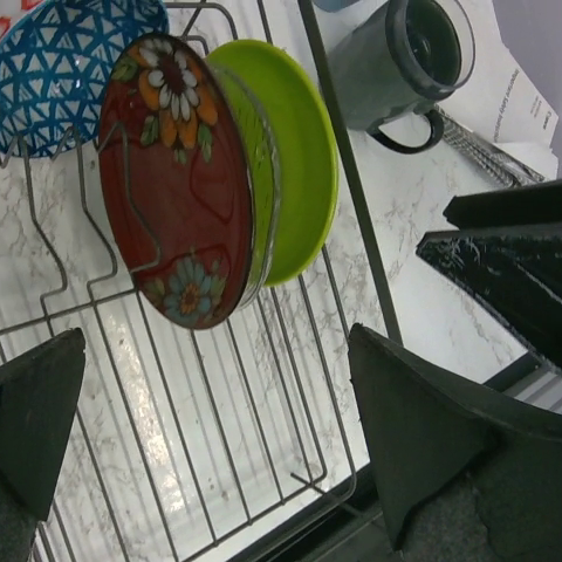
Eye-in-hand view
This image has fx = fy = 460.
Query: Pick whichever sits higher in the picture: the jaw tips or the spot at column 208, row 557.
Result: The jaw tips
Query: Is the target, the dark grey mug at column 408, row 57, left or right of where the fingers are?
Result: Right
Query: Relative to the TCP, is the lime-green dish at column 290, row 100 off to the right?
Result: Yes
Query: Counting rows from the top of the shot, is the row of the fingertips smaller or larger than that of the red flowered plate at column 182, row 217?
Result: Larger
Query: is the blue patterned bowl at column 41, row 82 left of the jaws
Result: Yes
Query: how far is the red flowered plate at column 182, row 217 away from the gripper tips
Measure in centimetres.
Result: Around 12.9 centimeters
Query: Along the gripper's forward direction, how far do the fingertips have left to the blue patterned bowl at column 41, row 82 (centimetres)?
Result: Around 18.7 centimeters
